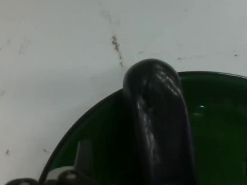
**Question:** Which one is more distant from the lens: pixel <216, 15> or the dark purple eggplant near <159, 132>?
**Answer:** pixel <216, 15>

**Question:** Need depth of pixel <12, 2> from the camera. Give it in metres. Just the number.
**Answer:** 0.366

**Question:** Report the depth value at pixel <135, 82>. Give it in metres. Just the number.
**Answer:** 0.235

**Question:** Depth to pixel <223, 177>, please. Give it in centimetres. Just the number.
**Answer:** 25.2

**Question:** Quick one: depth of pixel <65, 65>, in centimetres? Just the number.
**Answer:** 31.6

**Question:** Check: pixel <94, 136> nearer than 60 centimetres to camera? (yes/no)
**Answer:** yes

